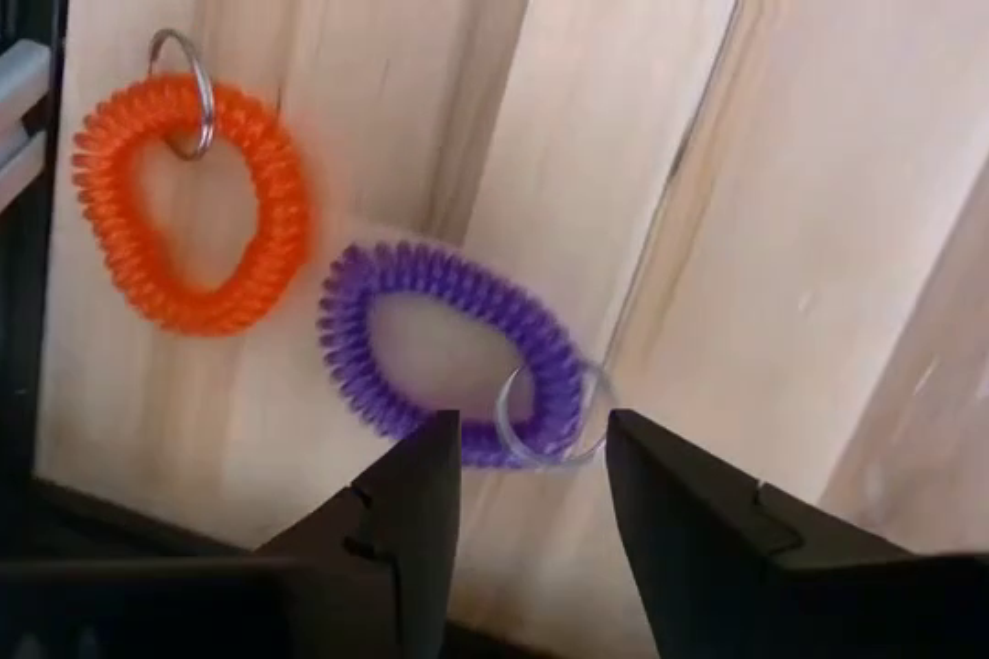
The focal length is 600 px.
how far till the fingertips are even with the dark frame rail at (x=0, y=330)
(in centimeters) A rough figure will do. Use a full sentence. In the pointing direction, the distance still to close between the jaws and the dark frame rail at (x=0, y=330) is 4 cm.
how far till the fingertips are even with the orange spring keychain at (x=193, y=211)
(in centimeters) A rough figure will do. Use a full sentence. Looking down the gripper's axis, the fingertips are behind the orange spring keychain at (x=193, y=211) by 4 cm.
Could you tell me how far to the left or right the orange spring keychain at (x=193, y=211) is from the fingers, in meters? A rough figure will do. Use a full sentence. The left/right displacement of the orange spring keychain at (x=193, y=211) relative to the tool tip is 0.08 m to the left.
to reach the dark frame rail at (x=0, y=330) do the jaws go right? no
